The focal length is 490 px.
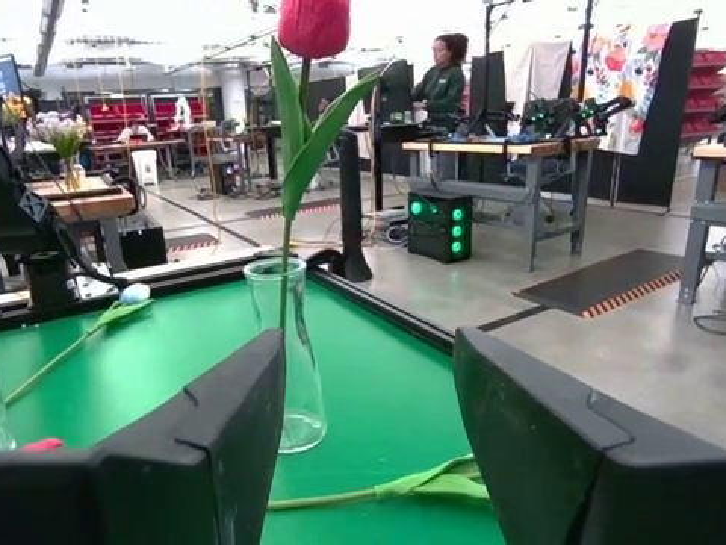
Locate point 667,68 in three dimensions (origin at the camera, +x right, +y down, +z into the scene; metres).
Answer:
(2.677, -1.799, 4.543)

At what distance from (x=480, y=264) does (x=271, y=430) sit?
3612mm

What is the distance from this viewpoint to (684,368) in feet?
7.010

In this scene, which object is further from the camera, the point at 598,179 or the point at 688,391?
the point at 598,179

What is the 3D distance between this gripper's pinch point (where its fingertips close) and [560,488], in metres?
0.049

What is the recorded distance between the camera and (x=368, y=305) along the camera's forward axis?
25.34 inches

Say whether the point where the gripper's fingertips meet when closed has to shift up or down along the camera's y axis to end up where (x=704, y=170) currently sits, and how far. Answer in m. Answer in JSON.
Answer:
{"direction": "up", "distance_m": 0.545}

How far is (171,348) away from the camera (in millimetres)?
559

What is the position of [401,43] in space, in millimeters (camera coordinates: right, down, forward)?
(395, -2417, 5200)

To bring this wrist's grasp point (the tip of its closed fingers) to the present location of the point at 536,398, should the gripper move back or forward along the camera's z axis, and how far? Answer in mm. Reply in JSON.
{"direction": "back", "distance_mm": 35}

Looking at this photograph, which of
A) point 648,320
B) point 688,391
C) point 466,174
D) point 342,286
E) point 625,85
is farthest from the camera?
point 625,85

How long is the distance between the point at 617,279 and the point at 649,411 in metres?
1.510

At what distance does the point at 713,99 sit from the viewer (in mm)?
4891

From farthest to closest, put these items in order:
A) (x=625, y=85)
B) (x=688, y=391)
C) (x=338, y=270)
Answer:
(x=625, y=85) → (x=688, y=391) → (x=338, y=270)

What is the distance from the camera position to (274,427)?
87mm

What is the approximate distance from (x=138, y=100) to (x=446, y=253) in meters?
3.296

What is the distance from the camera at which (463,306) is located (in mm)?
2867

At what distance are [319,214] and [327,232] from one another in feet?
2.276

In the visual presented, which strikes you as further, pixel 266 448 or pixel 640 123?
pixel 640 123

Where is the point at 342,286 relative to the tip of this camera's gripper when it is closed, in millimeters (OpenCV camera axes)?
(-32, 2, 594)

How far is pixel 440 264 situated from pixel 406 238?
65.3cm

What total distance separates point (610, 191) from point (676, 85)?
1067 millimetres

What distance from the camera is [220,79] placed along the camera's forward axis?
493.4 centimetres

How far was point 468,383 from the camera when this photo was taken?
99 millimetres

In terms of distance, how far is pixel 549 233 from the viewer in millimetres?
3510

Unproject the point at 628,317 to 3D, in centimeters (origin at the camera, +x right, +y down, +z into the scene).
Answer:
(135.6, 22.8, 264.3)
